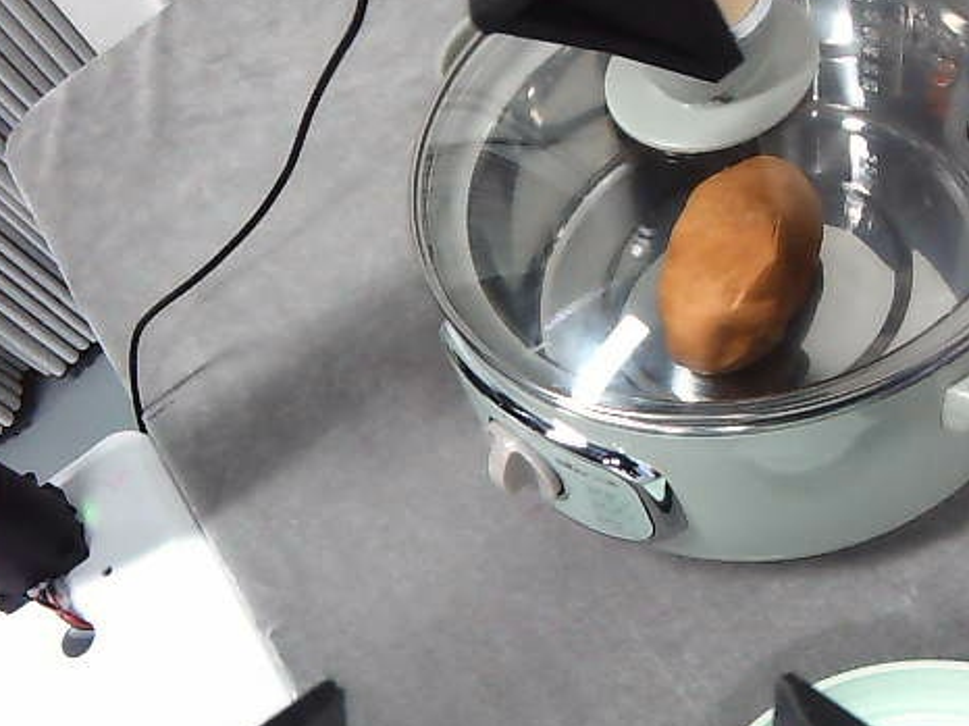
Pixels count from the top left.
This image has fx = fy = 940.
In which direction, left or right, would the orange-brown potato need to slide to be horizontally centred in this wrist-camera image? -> left
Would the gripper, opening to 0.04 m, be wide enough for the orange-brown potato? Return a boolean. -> false
